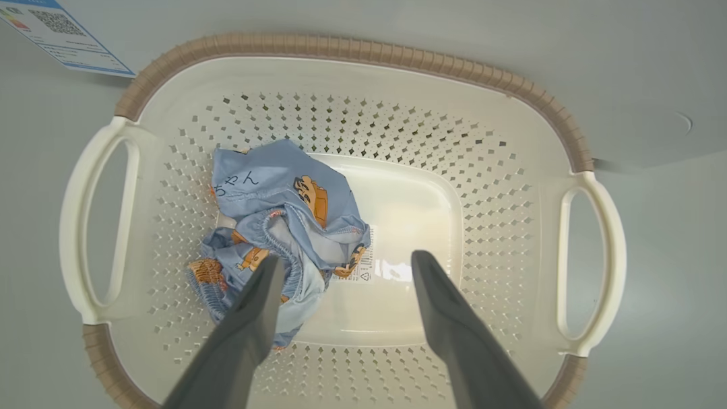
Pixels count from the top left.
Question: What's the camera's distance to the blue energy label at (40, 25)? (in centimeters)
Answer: 19.2 cm

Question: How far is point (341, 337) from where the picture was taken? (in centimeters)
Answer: 29.2 cm

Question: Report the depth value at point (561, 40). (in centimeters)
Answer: 17.2 cm

